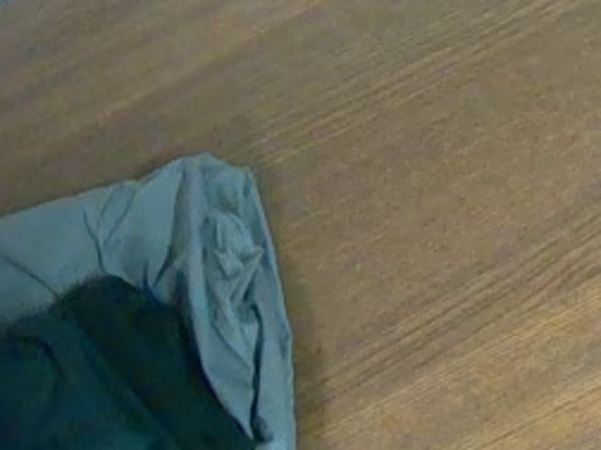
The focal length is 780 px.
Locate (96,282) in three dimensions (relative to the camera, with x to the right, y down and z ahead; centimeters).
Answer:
(-12.1, 3.5, 51.5)

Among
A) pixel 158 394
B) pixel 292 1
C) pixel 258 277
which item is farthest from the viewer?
pixel 292 1

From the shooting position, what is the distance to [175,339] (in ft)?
1.571

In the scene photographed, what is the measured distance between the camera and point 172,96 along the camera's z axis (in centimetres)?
60.0

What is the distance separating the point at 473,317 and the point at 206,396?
0.537 ft

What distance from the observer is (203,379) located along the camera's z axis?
0.468 m

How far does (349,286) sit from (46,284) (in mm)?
190

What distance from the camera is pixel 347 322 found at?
0.504m

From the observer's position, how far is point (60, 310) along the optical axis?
508 millimetres

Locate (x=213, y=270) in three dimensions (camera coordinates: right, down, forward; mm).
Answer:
(-50, 28, 496)

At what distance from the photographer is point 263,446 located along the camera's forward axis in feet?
1.505

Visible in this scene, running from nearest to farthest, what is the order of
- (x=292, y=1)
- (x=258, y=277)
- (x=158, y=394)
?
(x=158, y=394) → (x=258, y=277) → (x=292, y=1)

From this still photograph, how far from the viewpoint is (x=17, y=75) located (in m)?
0.655

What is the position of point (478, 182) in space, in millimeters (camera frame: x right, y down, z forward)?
(116, -28, 497)

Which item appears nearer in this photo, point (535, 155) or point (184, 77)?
point (535, 155)

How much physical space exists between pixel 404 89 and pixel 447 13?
6.4 centimetres

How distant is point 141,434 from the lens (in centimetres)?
44.1

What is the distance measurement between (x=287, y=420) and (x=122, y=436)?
88 millimetres

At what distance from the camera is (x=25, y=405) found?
0.459 meters

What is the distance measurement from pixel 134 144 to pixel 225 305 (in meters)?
0.172

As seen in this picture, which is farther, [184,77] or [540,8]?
[184,77]

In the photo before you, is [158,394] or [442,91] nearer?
[158,394]

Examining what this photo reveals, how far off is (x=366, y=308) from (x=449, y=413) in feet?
0.283
